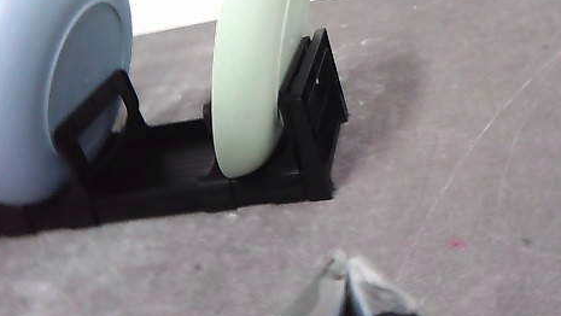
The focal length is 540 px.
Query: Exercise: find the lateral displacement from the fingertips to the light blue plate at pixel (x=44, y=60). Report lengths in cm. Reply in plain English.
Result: To be in line with the light blue plate at pixel (x=44, y=60), the fingertips should slide 18.3 cm to the left.
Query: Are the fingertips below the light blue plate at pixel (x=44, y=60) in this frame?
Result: Yes.
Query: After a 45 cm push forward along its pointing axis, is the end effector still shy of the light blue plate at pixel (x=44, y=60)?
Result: no
